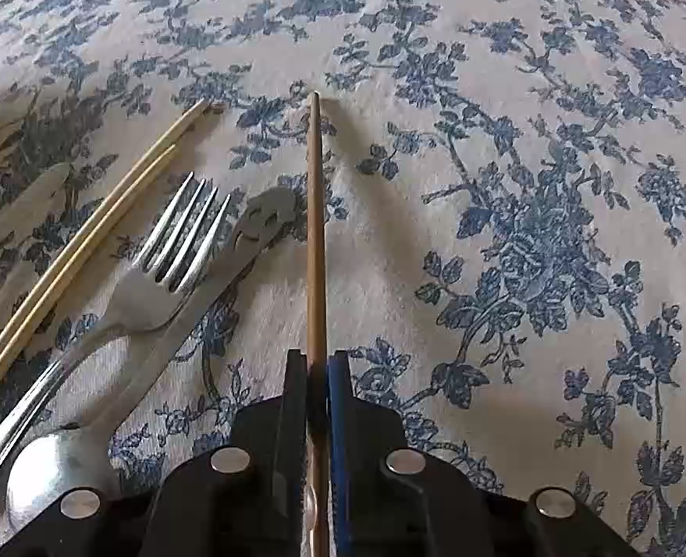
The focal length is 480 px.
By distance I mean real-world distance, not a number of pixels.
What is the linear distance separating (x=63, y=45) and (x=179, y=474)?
11.56 inches

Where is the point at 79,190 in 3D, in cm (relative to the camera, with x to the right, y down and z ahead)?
(-11.2, -3.6, 18.0)

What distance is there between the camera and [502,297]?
0.524ft

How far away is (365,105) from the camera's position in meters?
0.210

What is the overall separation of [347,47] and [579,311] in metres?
0.177

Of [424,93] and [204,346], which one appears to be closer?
[204,346]

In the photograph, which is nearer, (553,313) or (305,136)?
(553,313)

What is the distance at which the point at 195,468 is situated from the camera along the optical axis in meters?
0.076

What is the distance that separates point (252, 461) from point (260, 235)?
0.104m

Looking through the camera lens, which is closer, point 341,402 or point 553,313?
point 341,402

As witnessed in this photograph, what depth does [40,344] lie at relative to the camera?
0.143 metres

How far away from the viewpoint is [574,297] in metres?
0.160

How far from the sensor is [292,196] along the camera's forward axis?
0.180 meters

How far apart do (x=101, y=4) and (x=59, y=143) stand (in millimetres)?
162

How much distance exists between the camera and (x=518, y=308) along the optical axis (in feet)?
0.517

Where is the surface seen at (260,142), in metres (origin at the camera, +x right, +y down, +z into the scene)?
(-0.035, -0.058, 0.196)

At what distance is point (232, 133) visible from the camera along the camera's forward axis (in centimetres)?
19.8

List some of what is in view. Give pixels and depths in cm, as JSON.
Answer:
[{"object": "single dark brown wooden chopstick", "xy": [314, 221], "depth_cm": 16.1}]
